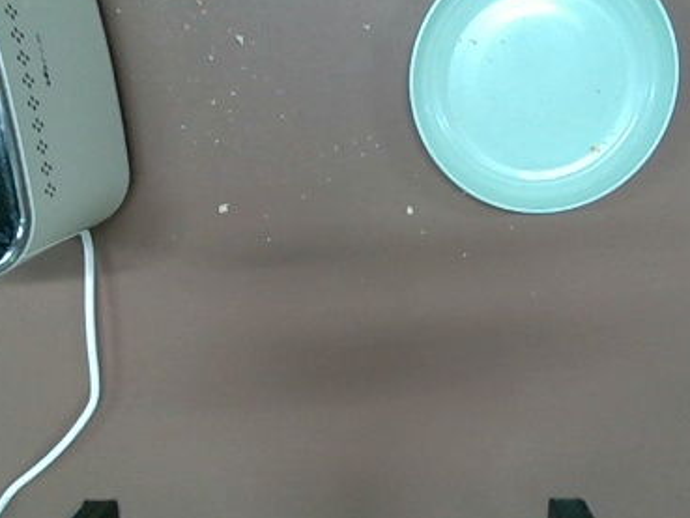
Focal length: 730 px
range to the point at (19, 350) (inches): 25.4
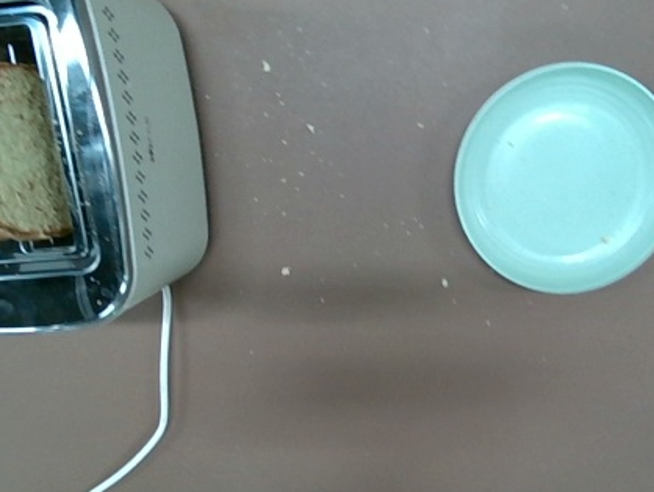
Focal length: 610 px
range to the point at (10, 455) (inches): 26.0
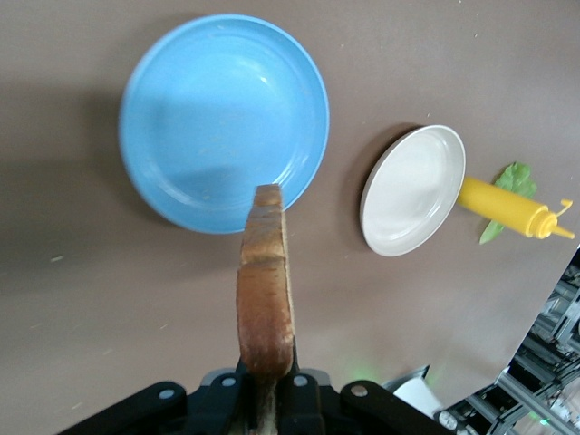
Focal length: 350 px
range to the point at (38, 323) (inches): 13.0
